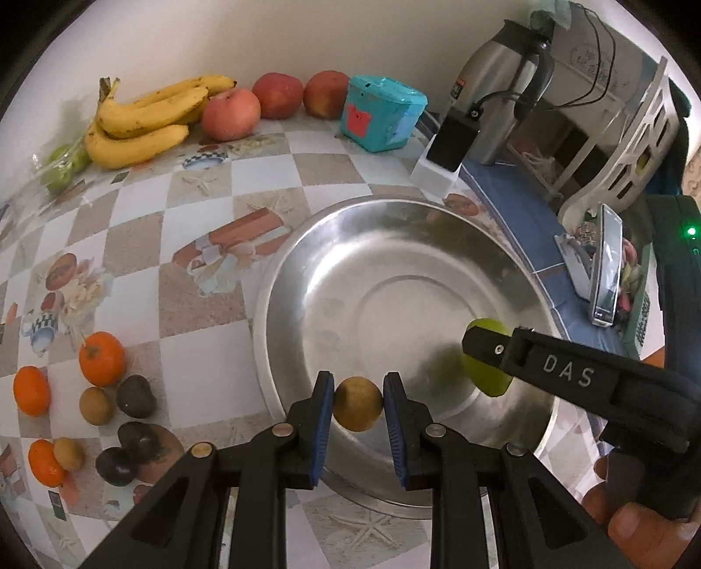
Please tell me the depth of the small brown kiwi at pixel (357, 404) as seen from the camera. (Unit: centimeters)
10.9 centimeters.

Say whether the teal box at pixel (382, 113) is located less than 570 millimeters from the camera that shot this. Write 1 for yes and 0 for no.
1

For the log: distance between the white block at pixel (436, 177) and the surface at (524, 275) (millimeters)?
141 millimeters.

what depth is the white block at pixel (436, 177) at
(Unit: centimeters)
26.0 centimeters.

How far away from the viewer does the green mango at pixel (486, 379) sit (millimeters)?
157 millimeters.

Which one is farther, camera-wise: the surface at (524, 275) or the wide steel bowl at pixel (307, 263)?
The surface at (524, 275).

